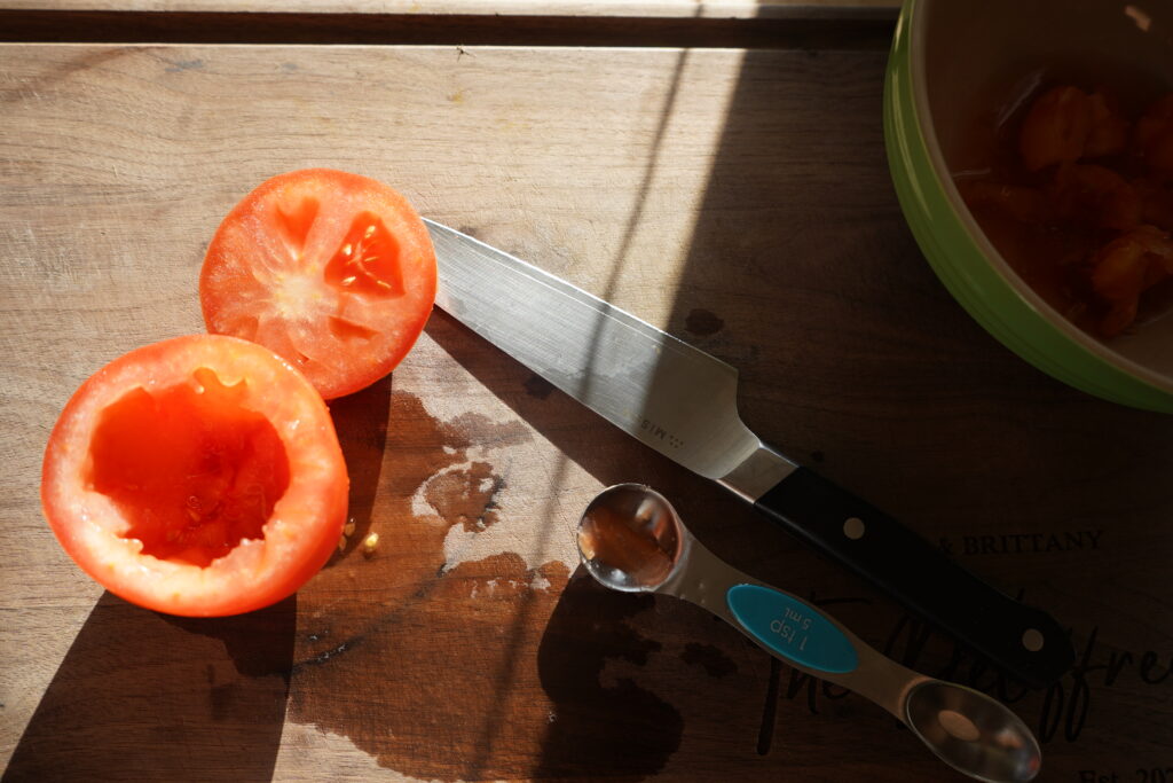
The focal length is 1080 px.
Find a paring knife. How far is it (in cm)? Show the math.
Position in the image: (725, 446)
Endpoints: (425, 221), (1063, 672)
Size in pixels = √((1063 − 425)² + (672 − 221)²) = 781 px
Real size ≈ 20.7 cm
Depth = focal length × real size ÷ size in pixels = 1080 × 20.7 ÷ 781 = 28.6 cm
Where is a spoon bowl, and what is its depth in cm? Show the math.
Position in the image: (631, 538)
Endpoints: (605, 490), (655, 588)
Size in pixels = √((655 − 605)² + (588 − 490)²) = 110 px
Real size ≈ 2.9 cm
Depth = focal length × real size ÷ size in pixels = 1080 × 2.9 ÷ 110 = 28.5 cm
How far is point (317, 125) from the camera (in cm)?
29.9
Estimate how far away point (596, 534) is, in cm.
28.0
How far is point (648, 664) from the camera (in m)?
0.282
